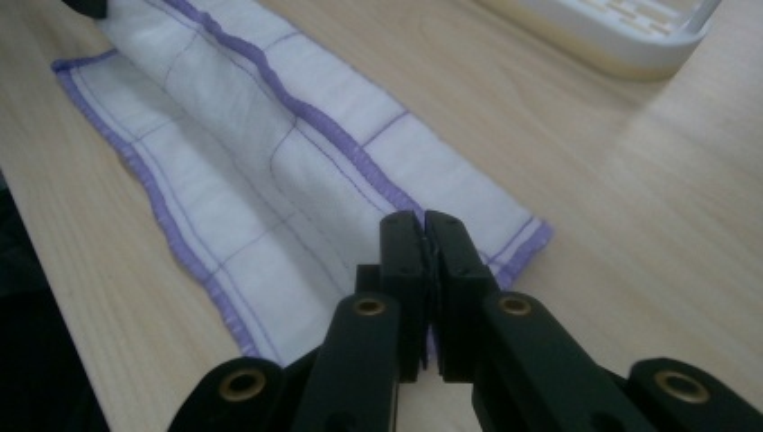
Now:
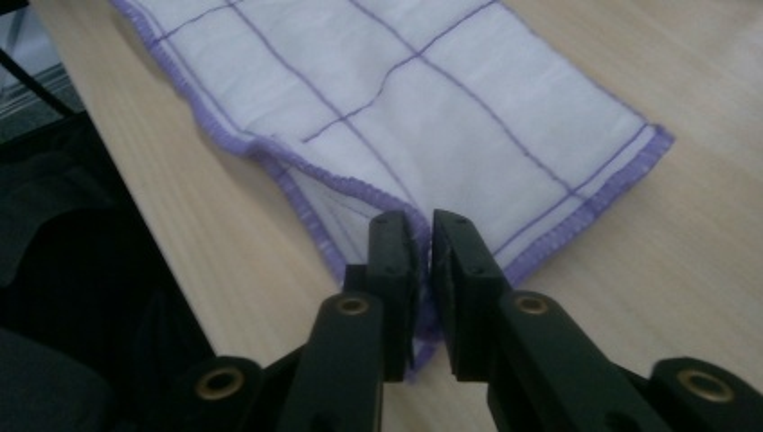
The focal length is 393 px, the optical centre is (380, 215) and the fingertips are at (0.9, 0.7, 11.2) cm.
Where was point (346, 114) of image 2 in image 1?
[285, 217]
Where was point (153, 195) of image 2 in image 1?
[79, 303]
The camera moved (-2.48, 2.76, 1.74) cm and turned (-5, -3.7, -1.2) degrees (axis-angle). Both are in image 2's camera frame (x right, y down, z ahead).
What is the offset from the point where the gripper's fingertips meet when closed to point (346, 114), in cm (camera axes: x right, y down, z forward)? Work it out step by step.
Match in image 1: (285, 217)
Lens distortion: small
Without the rotation = (285, 217) rotated by (5, 3.7, 1.2) degrees = (312, 181)
Disparity in y = 181 - 114 = 67 px
Pixels from centre = 181 - 215 = -34 px
Depth = (focal length * move down - pixels from centre * move ahead) / disparity = (393 * 2.76 - (-34) * 1.74) / 67 = (1084.68 - (-59.16)) / 67 = 1143.84 / 67 = 17.1 cm
Right of the camera = (x - centre x) * depth / focal length = (346 - 380) * 17.1 / 393 = -1.5 cm
Down from the camera = (y - centre y) * depth / focal length = (114 - 215) * 17.1 / 393 = -4.4 cm
Offset = (right, down, depth) - fingertips = (-1.5, -4.4, 17.1) - (0.9, 0.7, 11.2) = (-2.4, -5.1, 5.9) cm
Would the fingertips close on that exact spot? no
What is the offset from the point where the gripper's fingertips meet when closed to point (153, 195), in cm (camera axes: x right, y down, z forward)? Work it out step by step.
Match in image 1: (79, 303)
Lens distortion: small
Without the rotation = (79, 303) rotated by (5, 3.7, 1.2) degrees = (120, 259)
Disparity in y = 259 - 195 = 64 px
Pixels from centre = 259 - 215 = 44 px
Depth = (focal length * move down - pixels from centre * move ahead) / disparity = (393 * 2.76 - 44 * 1.74) / 64 = (1084.68 - 76.56) / 64 = 1008.12 / 64 = 15.8 cm
Right of the camera = (x - centre x) * depth / focal length = (153 - 380) * 15.8 / 393 = -9.1 cm
Down from the camera = (y - centre y) * depth / focal length = (195 - 215) * 15.8 / 393 = -0.8 cm
Offset = (right, down, depth) - fingertips = (-9.1, -0.8, 15.8) - (0.9, 0.7, 11.2) = (-10.0, -1.5, 4.6) cm
Would the fingertips close on that exact spot? no
